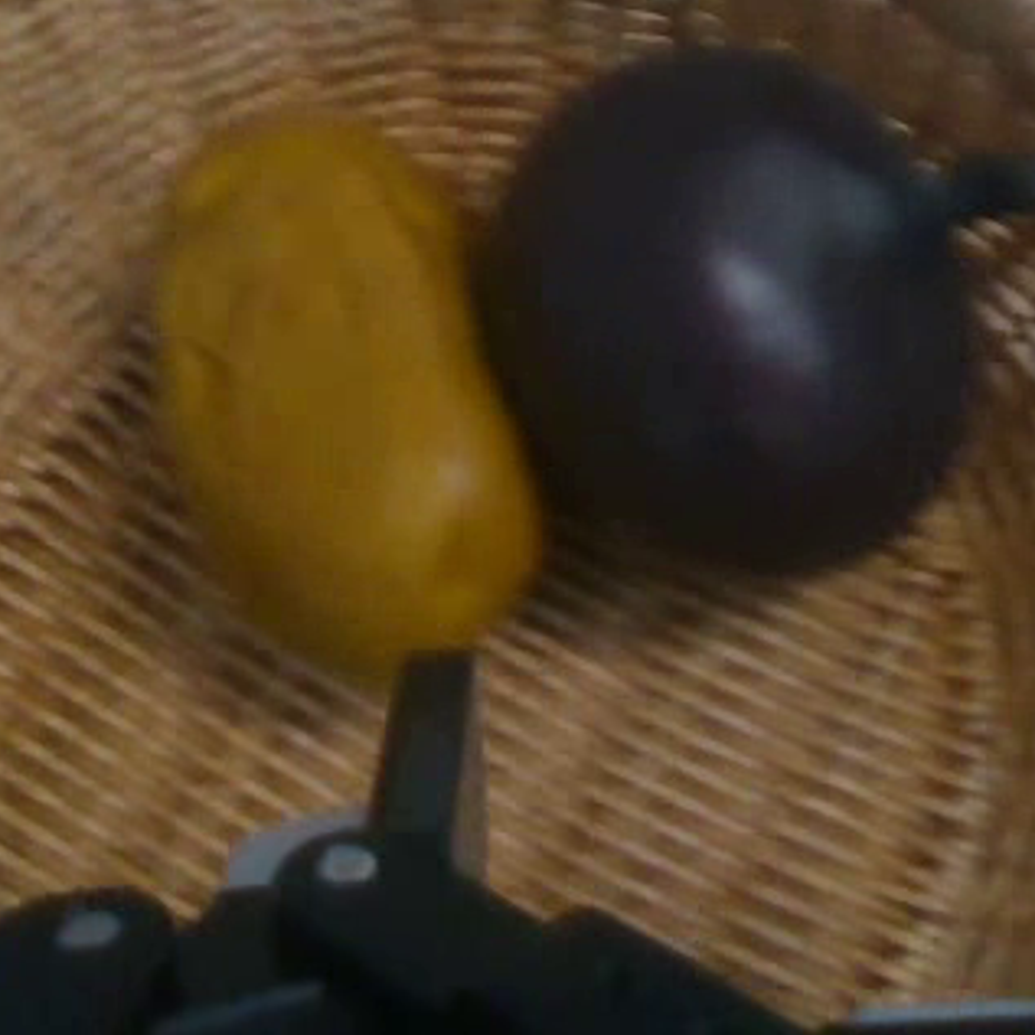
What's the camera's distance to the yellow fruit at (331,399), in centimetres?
28.1 cm
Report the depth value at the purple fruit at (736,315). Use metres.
0.270 m
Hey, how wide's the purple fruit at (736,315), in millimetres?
75 mm
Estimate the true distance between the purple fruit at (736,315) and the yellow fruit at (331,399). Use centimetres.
5.9 cm
